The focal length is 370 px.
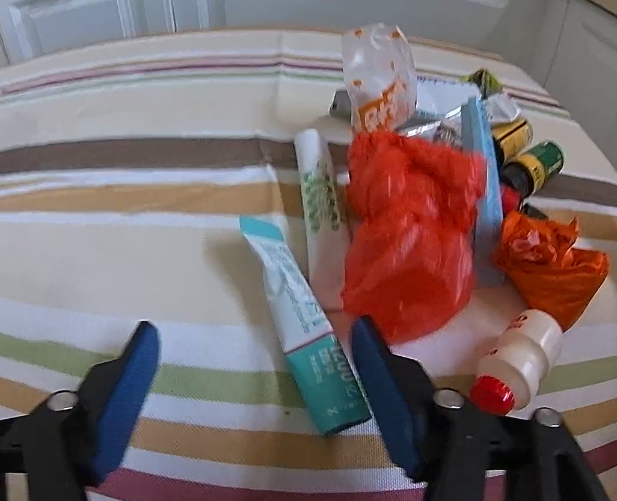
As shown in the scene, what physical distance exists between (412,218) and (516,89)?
296 mm

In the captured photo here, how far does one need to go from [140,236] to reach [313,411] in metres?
0.11

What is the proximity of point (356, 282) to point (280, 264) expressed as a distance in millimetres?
29

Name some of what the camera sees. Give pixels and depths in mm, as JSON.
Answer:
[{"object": "red bag", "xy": [411, 239], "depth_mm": 115}, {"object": "striped tablecloth", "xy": [38, 252], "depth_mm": 144}, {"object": "small white bottle", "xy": [519, 360], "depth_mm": 105}, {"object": "white tube", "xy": [321, 209], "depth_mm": 161}, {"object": "orange bag", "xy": [549, 264], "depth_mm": 129}, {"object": "teal tube", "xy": [309, 330], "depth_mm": 120}]

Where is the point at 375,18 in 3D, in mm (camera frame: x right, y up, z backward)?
(147, 446, -611)

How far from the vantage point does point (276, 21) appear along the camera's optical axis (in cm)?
59.9

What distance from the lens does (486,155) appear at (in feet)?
0.49

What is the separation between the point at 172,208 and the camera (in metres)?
0.17

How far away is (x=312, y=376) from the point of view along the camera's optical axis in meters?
0.11

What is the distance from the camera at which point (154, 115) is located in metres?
0.22

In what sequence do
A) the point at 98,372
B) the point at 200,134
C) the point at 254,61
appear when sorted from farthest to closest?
the point at 254,61 → the point at 200,134 → the point at 98,372

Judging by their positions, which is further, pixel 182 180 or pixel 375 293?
pixel 182 180

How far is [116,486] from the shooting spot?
88 mm

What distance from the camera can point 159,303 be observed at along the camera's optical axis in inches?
5.31

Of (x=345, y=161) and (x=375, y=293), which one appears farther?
(x=345, y=161)

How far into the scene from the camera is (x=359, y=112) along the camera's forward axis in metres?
0.18

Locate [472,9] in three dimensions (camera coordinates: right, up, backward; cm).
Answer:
(36.3, 48.6, -59.3)

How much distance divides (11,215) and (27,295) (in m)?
0.07
